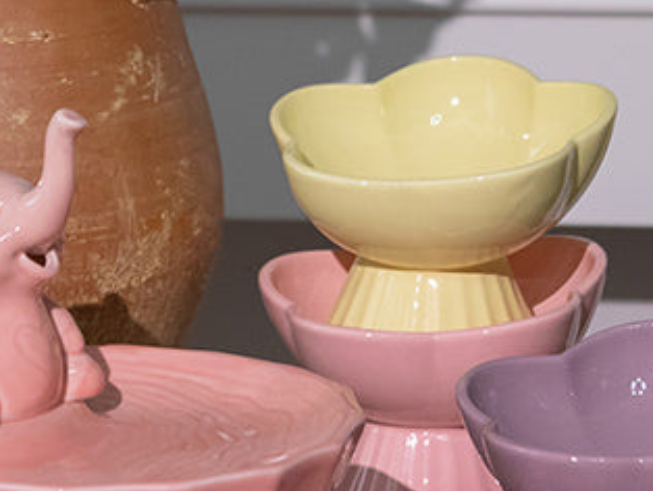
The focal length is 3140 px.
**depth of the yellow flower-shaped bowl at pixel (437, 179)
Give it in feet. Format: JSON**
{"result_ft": 4.2}

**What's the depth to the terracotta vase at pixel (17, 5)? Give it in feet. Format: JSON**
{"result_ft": 4.3}

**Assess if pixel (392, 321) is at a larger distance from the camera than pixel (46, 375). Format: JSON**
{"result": true}

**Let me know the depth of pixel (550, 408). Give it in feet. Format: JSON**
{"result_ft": 4.1}

